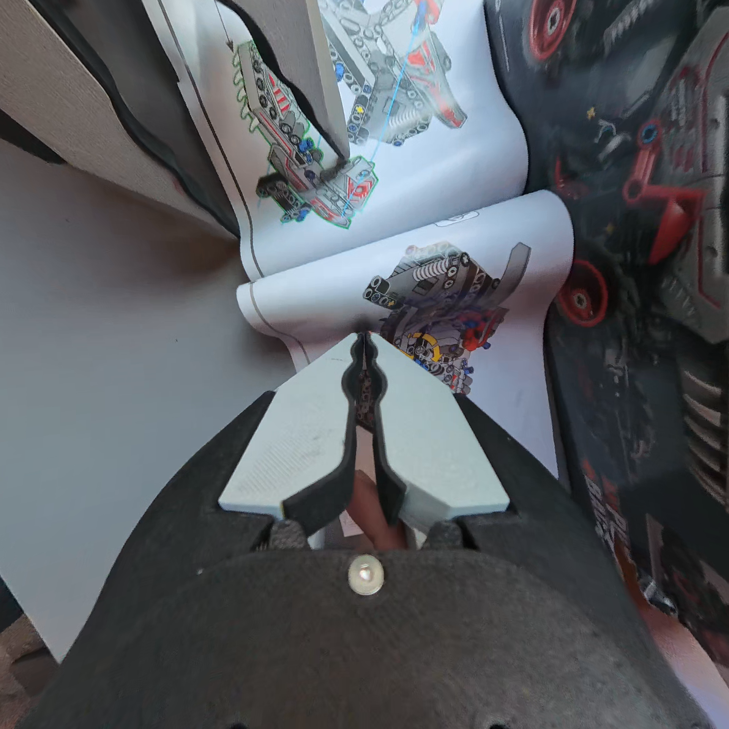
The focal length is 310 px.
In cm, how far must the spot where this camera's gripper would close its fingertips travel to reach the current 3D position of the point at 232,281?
7.3

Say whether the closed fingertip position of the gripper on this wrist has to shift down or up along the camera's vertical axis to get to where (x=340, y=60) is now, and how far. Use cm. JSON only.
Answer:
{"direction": "up", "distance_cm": 10.9}

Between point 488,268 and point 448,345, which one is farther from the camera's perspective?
point 448,345

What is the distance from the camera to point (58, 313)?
163 mm

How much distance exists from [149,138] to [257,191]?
0.148ft

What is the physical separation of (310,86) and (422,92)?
0.168 ft

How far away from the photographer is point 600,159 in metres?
0.087

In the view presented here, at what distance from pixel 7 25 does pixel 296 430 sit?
0.366 feet

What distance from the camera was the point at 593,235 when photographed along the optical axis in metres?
0.098

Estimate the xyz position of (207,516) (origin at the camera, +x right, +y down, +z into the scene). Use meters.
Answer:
(-0.032, 0.031, 0.062)

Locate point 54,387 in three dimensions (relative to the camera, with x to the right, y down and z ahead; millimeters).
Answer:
(-177, 13, 174)

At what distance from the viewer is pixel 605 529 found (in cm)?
14.8

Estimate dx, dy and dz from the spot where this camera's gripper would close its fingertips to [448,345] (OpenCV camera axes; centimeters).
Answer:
(4.3, 0.5, 0.1)

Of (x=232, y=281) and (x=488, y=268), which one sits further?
(x=232, y=281)

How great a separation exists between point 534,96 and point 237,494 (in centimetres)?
15.6

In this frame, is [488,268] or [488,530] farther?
[488,268]

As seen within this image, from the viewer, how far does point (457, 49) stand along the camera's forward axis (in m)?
0.122

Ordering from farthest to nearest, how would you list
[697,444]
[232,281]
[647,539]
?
[232,281]
[647,539]
[697,444]

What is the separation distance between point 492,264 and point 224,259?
12.5cm

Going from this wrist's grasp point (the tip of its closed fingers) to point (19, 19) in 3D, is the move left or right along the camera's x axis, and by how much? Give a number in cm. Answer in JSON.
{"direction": "left", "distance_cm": 7.6}

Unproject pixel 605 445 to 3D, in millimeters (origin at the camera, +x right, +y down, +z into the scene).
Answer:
(100, 33, 127)

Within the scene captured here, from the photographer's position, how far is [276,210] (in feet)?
0.457

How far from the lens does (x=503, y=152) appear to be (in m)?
0.123

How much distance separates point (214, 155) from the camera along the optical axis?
0.138m

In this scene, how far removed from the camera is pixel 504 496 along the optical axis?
6.6cm

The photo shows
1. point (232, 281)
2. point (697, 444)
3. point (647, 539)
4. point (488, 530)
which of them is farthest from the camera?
point (232, 281)

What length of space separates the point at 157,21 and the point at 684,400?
0.749ft
